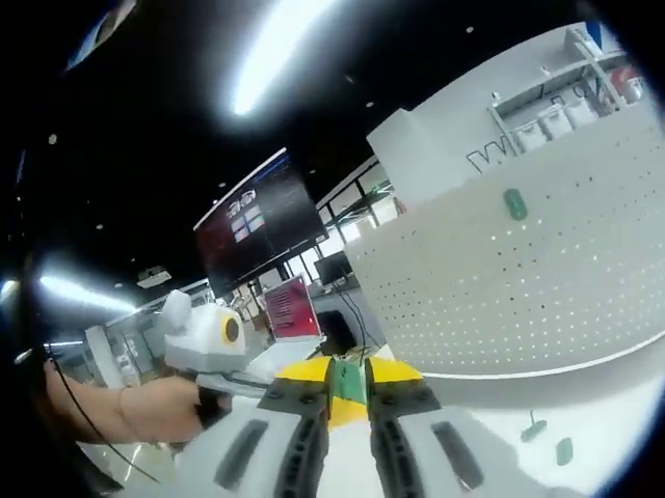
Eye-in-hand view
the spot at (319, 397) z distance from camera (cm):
6.4
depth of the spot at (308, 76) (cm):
156.4
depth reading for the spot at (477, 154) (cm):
211.6
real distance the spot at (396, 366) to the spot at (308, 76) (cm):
232.5
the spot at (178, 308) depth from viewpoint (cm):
14.8
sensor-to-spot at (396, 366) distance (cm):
10.6
